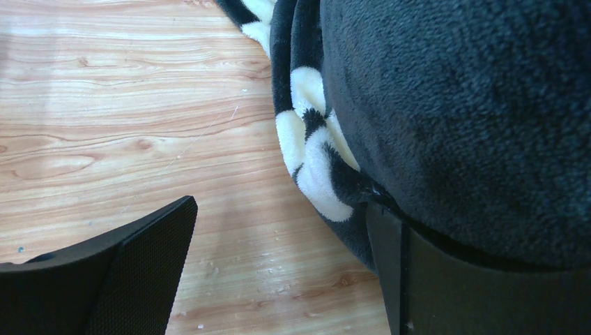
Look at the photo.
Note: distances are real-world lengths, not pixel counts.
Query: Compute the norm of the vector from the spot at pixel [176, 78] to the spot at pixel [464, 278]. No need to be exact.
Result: Approximately 22 cm.
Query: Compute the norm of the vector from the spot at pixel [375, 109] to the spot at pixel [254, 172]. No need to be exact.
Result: Approximately 12 cm.
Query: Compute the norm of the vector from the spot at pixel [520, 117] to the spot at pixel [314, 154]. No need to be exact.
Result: Approximately 11 cm.
